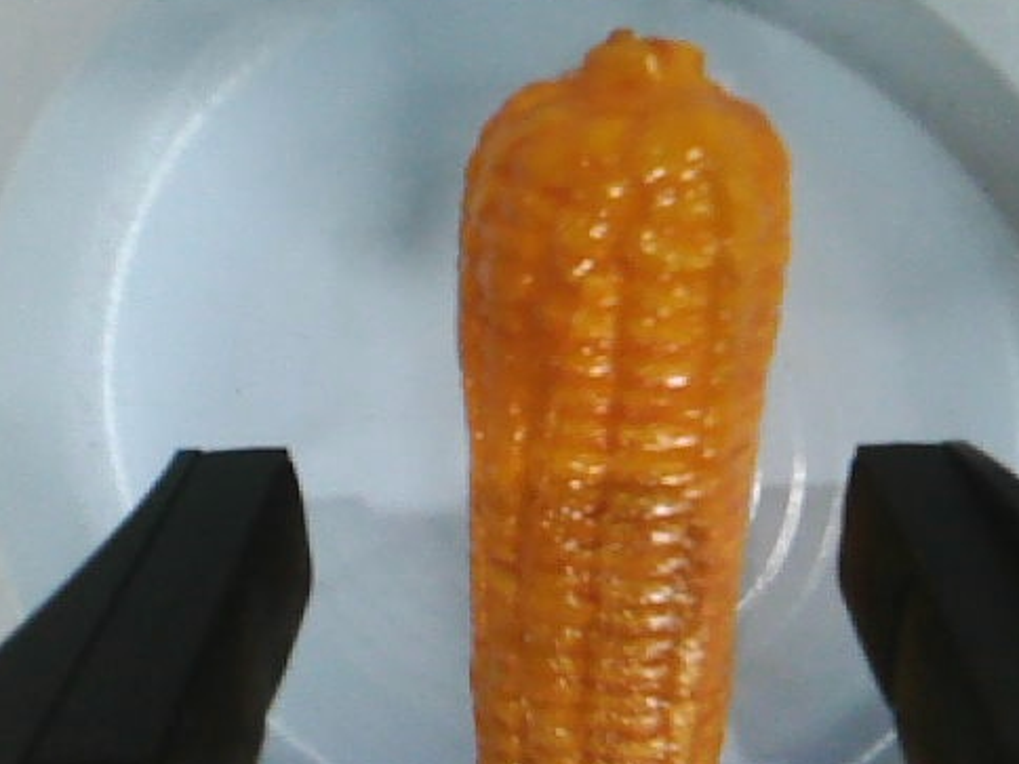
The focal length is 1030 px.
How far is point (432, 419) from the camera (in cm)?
17.9
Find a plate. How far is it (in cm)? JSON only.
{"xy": [222, 255], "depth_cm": 17.8}
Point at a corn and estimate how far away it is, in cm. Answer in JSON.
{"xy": [628, 188], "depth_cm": 11.5}
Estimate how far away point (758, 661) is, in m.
0.179
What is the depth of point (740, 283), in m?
0.119
